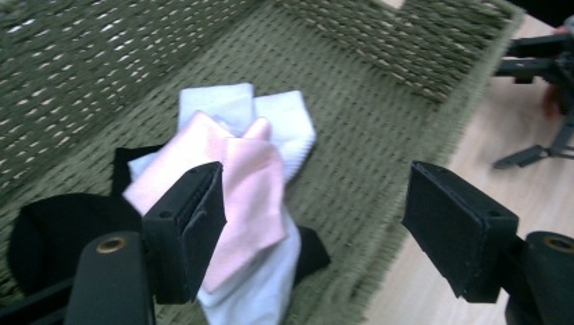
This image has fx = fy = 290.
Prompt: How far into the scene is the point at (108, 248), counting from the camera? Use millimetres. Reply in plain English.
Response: From the lens, the point at (108, 248) is about 63 millimetres away.

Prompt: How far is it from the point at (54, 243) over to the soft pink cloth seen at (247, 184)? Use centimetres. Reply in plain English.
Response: The distance separating the point at (54, 243) and the soft pink cloth seen at (247, 184) is roughly 14.8 centimetres.

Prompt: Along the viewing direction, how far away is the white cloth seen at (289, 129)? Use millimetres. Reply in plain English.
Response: The distance between the lens and the white cloth seen at (289, 129) is 274 millimetres.

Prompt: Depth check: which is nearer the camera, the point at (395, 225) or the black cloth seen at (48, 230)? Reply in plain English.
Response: In the depth comparison of the point at (395, 225) and the black cloth seen at (48, 230), the closer one is the point at (395, 225).

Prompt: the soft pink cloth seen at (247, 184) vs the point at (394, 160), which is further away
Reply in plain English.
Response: For the soft pink cloth seen at (247, 184) versus the point at (394, 160), the deeper object is the point at (394, 160).

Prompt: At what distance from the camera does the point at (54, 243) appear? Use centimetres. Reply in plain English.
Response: The point at (54, 243) appears at a camera distance of 20.9 centimetres.

